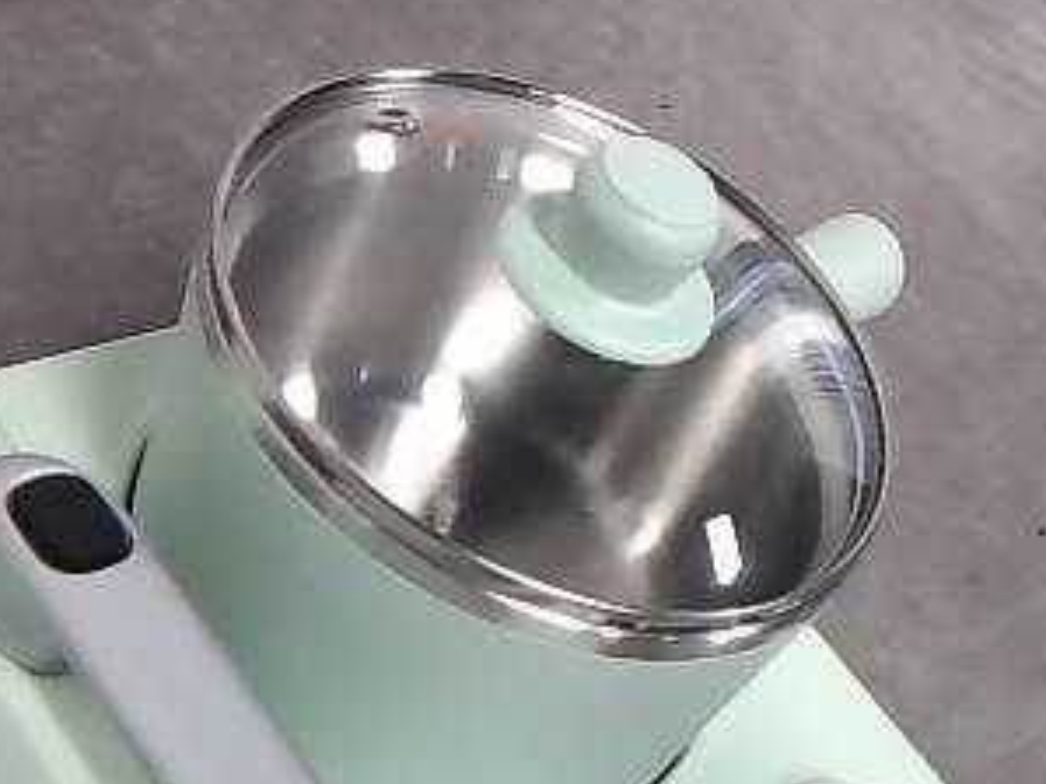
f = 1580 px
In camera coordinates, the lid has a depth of 32.0 cm.
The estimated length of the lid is 15.2 cm.
